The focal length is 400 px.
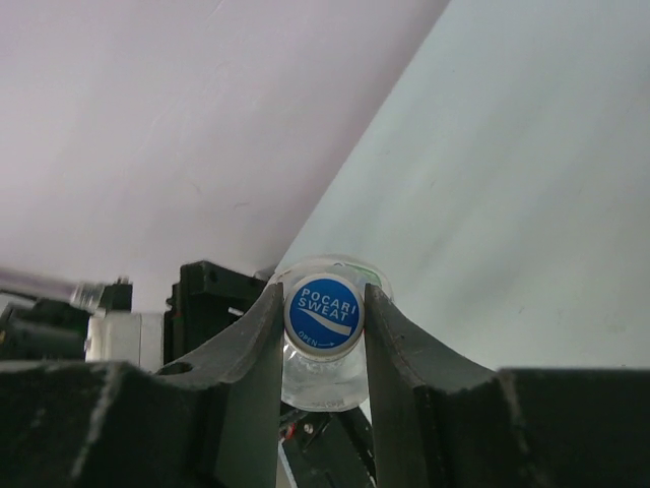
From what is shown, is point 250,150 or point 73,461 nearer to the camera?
point 73,461

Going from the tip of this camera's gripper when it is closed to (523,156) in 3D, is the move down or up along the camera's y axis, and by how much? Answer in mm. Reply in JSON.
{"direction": "up", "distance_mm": 132}

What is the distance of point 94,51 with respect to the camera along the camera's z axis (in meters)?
0.596

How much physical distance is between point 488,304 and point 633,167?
0.671ft

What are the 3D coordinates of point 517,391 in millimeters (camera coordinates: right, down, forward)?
(16, 12, 33)

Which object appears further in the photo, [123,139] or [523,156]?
[123,139]

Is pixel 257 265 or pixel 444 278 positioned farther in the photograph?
pixel 257 265

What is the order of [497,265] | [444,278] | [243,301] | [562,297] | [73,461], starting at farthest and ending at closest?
[444,278], [497,265], [562,297], [243,301], [73,461]

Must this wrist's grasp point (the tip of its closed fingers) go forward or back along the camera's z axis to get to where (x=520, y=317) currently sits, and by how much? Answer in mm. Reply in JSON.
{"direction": "forward", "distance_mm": 281}

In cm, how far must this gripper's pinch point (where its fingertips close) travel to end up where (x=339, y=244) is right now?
56.8

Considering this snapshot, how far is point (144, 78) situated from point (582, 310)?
693 mm

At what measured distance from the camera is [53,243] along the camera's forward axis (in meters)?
0.697

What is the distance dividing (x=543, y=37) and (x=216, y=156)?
56.2cm

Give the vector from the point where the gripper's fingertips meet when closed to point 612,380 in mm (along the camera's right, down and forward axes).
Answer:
(26, -5, -115)

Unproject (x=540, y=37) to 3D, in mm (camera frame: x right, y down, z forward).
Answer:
(296, -294, 550)

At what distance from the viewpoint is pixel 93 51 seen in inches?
23.45

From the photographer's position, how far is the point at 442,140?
62.2 centimetres

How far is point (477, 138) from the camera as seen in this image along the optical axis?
569 mm

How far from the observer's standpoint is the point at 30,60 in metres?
0.570

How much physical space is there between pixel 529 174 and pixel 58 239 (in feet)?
2.496

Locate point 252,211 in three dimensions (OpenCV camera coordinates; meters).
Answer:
(-0.161, -0.072, 0.830)

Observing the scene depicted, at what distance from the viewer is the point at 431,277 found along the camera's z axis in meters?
0.541

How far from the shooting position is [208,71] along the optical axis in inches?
26.61

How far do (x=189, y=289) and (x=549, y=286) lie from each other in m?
0.365

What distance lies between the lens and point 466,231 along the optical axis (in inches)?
20.66

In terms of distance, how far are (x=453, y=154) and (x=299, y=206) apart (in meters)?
0.378

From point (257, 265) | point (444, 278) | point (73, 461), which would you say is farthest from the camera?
point (257, 265)
